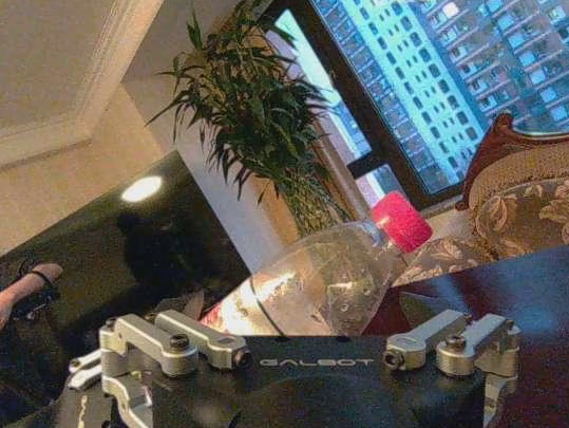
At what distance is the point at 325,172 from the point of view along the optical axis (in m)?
2.338

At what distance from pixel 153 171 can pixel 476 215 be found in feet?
5.241

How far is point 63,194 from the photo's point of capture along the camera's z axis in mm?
2532

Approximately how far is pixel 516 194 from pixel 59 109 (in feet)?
7.874

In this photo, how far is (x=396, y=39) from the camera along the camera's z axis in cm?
215.9

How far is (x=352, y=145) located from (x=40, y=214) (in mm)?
1936

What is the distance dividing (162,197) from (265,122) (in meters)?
0.715

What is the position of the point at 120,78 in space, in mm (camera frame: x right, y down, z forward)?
(-872, -721, 2162)

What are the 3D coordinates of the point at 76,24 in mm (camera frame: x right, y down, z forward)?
(-946, -861, 1832)

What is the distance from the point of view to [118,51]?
2055mm

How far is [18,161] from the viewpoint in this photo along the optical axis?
7.746 feet

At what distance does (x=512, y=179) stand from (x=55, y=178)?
8.105 feet

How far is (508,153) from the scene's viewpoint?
1.467 meters

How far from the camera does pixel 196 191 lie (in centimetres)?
223.1

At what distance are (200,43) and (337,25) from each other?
0.850m

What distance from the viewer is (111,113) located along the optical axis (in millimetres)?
2480

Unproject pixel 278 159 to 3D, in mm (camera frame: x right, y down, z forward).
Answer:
(-32, -271, 2015)

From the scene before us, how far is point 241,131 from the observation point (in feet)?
6.566
